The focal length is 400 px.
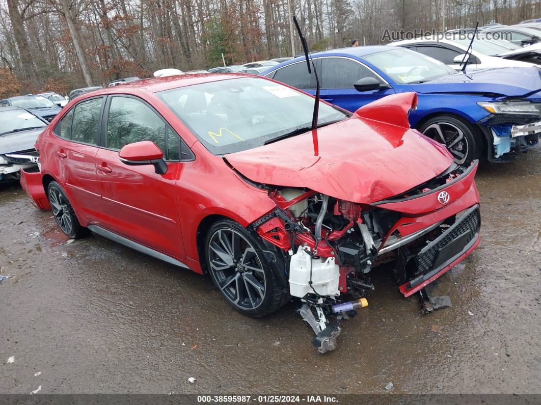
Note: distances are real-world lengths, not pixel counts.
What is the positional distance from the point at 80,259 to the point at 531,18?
46.8 metres

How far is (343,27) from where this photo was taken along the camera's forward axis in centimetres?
4606

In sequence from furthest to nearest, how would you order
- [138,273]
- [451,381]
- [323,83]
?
[323,83], [138,273], [451,381]

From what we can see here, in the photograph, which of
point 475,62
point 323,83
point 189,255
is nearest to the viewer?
point 189,255

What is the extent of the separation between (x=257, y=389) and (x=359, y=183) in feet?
4.40

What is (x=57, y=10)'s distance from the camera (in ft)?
89.9

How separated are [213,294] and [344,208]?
147cm

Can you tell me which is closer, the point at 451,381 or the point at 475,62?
the point at 451,381

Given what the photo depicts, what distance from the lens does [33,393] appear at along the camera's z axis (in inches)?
99.4

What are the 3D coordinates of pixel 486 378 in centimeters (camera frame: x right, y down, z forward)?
(118, 96, 217)

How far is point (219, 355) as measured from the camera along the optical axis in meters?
2.62

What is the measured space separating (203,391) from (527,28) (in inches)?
734

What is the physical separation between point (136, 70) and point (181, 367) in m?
36.3

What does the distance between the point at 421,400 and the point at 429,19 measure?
167ft

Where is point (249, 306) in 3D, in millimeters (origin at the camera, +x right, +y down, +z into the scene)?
(-151, 741, 2840)

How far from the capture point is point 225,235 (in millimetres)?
2811

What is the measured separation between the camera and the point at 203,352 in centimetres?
267

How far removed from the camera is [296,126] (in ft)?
10.6

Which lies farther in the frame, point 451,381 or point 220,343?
point 220,343

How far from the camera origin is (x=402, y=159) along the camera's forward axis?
259cm

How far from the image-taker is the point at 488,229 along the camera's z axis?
370 cm

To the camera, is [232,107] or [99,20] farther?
[99,20]

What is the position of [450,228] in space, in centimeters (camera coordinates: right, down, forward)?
(118, 17, 261)
